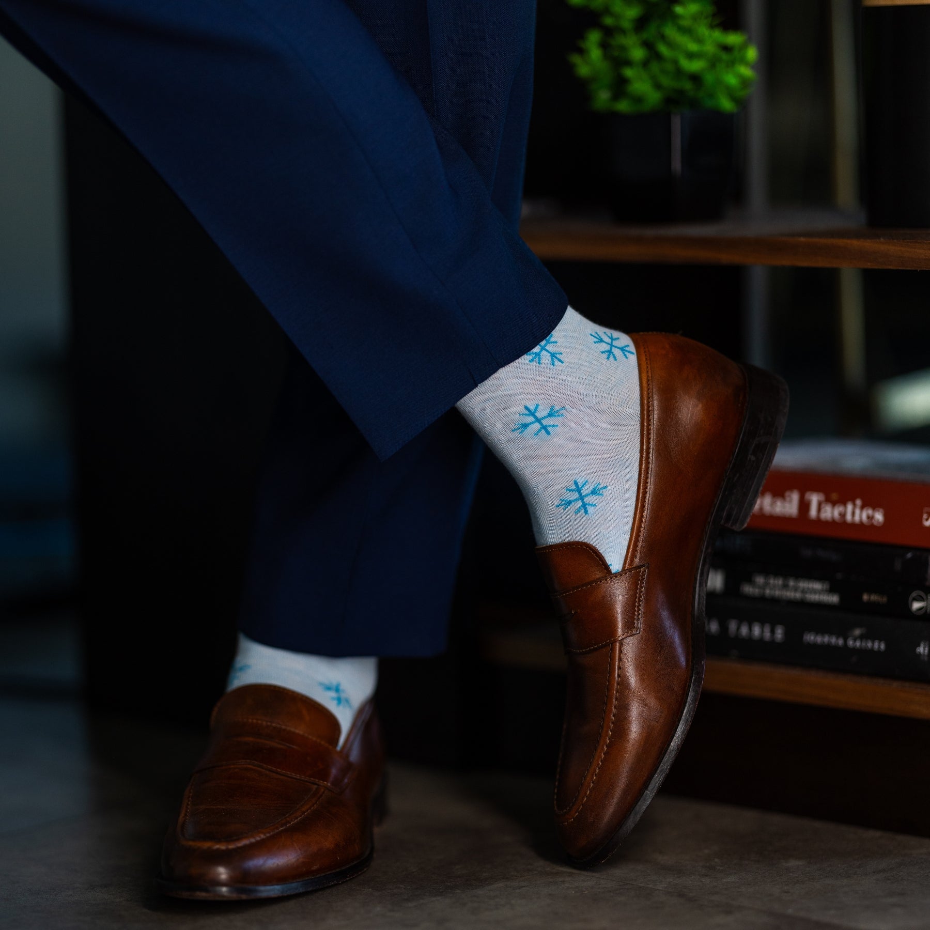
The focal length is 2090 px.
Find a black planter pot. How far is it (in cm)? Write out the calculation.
Position in the image: (669, 165)
Opposite edges: (609, 177), (733, 151)
Size in pixels = √((733 - 609)² + (177 - 151)²) = 127 px
Real size ≈ 7.5 cm
Depth = focal length · real size / size in pixels = 2090 · 7.5 / 127 = 123.4 cm
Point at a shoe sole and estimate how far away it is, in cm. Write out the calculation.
Position in the image: (733, 517)
Opposite edges: (599, 863), (777, 376)
Size in pixels = √((777 - 599)² + (863 - 376)²) = 519 px
Real size ≈ 27.3 cm
Depth = focal length · real size / size in pixels = 2090 · 27.3 / 519 = 109.9 cm
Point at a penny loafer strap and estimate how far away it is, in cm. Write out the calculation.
Position in the image: (281, 758)
Opposite edges: (206, 748), (353, 771)
Size in pixels = √((353 - 206)² + (771 - 748)²) = 149 px
Real size ≈ 7.8 cm
Depth = focal length · real size / size in pixels = 2090 · 7.8 / 149 = 109.4 cm
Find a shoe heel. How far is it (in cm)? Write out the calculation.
Position in the image: (755, 445)
Opposite edges: (733, 528), (772, 374)
Size in pixels = √((772 - 733)² + (528 - 374)²) = 159 px
Real size ≈ 8.4 cm
Depth = focal length · real size / size in pixels = 2090 · 8.4 / 159 = 110.4 cm
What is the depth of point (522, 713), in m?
1.283
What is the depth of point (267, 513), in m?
1.150
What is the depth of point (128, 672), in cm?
143.2
